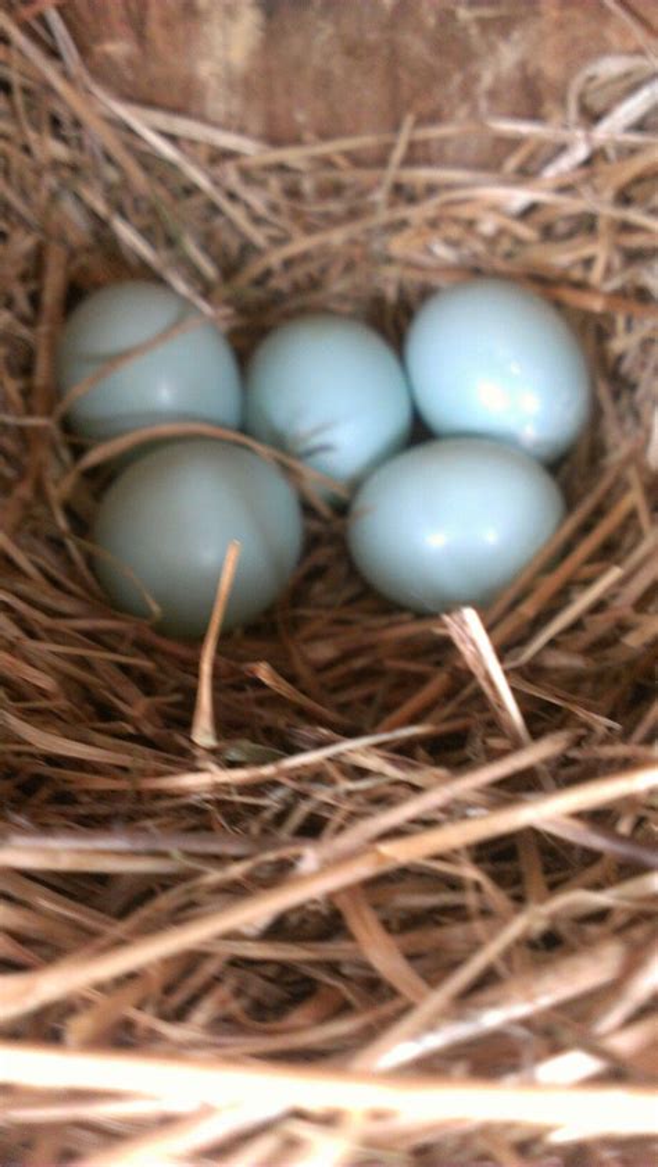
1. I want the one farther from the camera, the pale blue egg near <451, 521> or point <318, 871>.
The pale blue egg near <451, 521>.
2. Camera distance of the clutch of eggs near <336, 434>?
About 5.9 in.
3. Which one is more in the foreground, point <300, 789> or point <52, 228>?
Point <300, 789>.
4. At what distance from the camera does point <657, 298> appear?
About 5.9 in.
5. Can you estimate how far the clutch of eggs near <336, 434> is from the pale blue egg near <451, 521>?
About 0.7 in.
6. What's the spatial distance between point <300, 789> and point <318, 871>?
About 0.4 in.
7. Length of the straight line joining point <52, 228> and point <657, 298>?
About 2.4 in.
